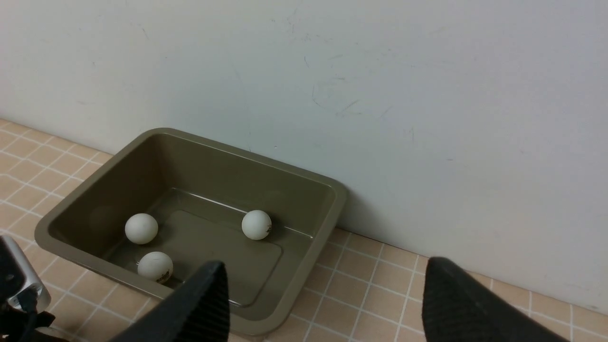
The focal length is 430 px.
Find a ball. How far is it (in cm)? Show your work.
Position in the image: (256, 224)
Opposite edges: (256, 210), (256, 240)
Apparent size = 240 - 210 = 30 px
Real size ≈ 4.0 cm
Distance from the camera = focal length × real size / apparent size = 430 × 4.0 / 30 = 57.3 cm
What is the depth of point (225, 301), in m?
0.11
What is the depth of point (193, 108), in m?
0.57
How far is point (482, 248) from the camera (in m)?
0.54
